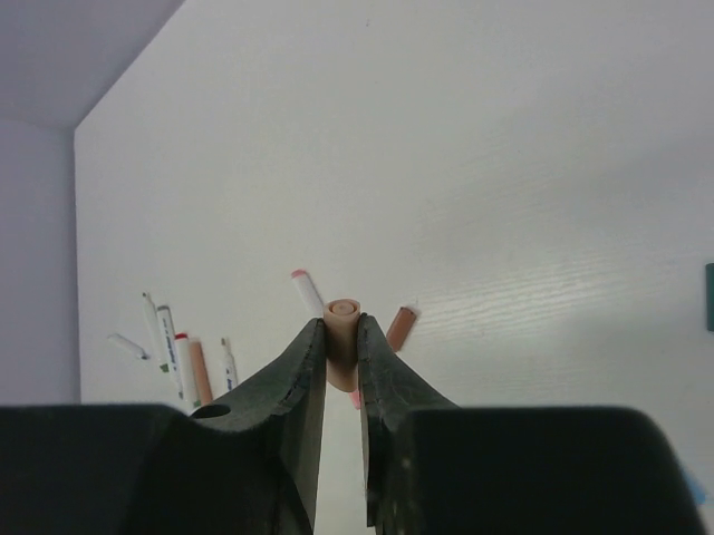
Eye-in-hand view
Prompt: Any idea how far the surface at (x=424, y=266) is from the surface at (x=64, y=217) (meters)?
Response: In the real scene, the surface at (x=424, y=266) and the surface at (x=64, y=217) are separated by 0.723 meters, point to point.

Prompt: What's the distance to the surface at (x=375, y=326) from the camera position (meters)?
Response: The camera is separated from the surface at (x=375, y=326) by 0.133 meters.

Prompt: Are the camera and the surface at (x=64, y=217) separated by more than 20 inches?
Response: yes

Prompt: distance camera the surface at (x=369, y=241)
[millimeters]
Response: In this image, the depth of the surface at (x=369, y=241) is roughly 325 millimeters.

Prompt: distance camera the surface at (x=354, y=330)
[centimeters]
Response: Seen from the camera, the surface at (x=354, y=330) lies at a depth of 13.6 centimeters.

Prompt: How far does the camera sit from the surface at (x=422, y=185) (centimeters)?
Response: The distance between the lens and the surface at (x=422, y=185) is 29.8 centimeters.

